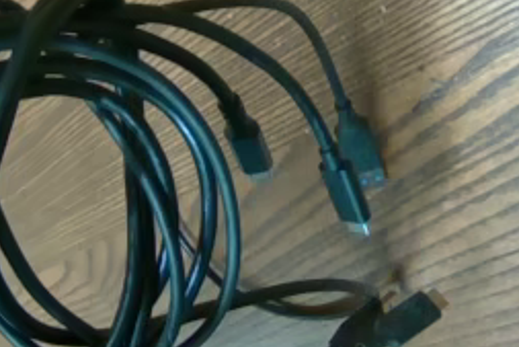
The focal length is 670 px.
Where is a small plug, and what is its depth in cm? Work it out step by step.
Pixel: (357, 146)
Opposite edges: (344, 108), (372, 186)
Size in pixels = √((372 − 344)² + (186 − 108)²) = 83 px
True size ≈ 3.6 cm
Distance = focal length × true size ÷ size in pixels = 670 × 3.6 ÷ 83 = 29.1 cm
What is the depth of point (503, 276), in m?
0.269
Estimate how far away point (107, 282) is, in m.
0.477
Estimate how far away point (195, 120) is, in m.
0.170
